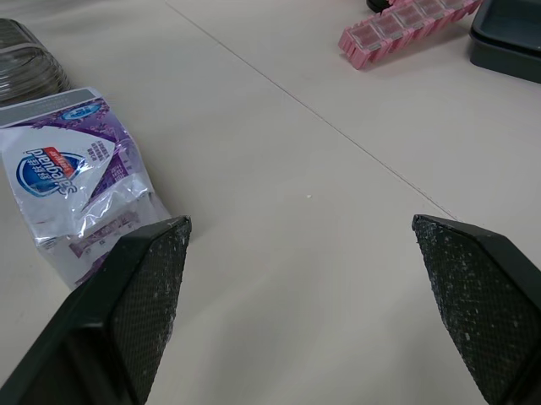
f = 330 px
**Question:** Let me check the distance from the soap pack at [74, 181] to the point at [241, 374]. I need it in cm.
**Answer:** 11.4 centimetres.

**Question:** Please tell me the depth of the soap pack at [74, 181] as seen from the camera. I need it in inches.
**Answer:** 6.1 inches.

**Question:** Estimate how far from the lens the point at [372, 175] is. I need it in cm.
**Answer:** 20.9 centimetres.

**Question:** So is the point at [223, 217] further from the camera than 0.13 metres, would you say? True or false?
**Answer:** True.

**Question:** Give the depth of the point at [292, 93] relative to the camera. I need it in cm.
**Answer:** 26.6 centimetres.

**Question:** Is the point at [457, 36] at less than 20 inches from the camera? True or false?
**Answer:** True.

